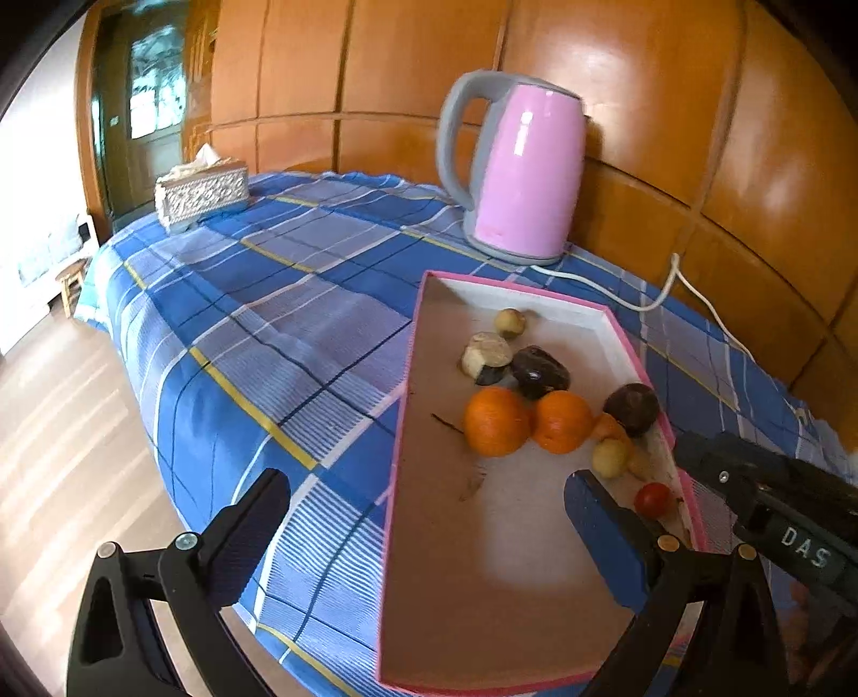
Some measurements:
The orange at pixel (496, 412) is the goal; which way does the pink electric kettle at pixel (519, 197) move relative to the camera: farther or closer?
closer
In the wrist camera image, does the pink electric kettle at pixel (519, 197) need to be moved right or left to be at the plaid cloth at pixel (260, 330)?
left
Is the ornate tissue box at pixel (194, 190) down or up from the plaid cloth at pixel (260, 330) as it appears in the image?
up
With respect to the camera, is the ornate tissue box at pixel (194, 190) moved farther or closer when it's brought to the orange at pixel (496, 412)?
closer
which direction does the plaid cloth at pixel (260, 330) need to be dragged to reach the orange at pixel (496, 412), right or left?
right
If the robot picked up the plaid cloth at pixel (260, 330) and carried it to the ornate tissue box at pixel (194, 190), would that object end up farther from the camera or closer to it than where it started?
farther
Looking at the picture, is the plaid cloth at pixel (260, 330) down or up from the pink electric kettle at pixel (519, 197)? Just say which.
down
